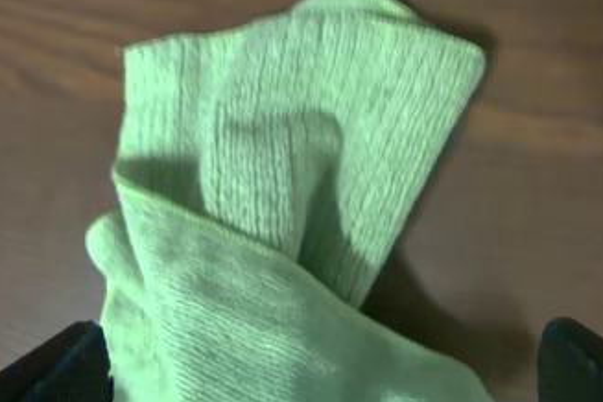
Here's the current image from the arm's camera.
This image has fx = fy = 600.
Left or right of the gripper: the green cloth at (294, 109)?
Looks like left.
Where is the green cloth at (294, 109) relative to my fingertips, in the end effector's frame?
It's 1.1 centimetres to the left, 2.5 centimetres down and 17.8 centimetres forward in the gripper's frame.
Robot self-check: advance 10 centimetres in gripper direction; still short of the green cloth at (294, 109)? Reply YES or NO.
YES.
